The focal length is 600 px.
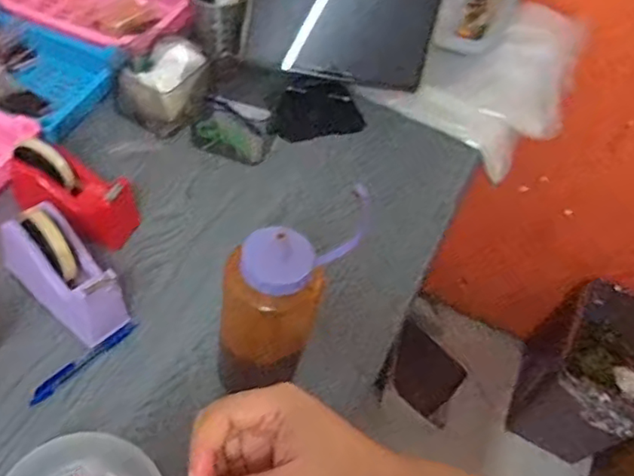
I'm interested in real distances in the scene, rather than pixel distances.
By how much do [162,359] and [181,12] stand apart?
0.571 meters

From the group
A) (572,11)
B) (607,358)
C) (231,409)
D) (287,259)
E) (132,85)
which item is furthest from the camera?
(607,358)

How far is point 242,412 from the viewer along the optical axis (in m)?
0.300

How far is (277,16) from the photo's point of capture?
0.844m

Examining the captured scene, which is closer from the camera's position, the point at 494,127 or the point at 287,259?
the point at 287,259

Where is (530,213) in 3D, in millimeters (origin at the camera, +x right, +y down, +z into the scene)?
(446, -50, 1399)

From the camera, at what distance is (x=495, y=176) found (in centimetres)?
95.0

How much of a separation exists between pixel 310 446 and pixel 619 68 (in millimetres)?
1062

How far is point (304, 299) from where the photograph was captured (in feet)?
1.586

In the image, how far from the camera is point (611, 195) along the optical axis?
1.282 meters

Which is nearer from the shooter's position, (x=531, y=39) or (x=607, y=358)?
(x=531, y=39)

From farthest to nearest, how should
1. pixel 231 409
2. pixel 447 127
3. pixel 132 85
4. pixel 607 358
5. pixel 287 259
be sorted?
pixel 607 358 → pixel 447 127 → pixel 132 85 → pixel 287 259 → pixel 231 409

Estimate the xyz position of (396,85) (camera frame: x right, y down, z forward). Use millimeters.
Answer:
(103, -211, 880)

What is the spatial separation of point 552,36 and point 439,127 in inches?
10.22

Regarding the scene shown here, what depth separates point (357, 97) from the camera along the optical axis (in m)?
0.885

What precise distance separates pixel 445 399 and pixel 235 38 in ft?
3.299

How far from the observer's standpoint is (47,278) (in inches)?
23.45

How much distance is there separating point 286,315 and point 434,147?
1.613ft

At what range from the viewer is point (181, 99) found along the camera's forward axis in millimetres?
826

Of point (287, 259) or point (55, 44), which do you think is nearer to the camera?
point (287, 259)

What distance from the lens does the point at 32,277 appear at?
2.014 ft

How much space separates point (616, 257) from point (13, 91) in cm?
121.5

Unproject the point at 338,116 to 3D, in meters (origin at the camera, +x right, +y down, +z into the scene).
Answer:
(0.023, -0.174, 0.890)
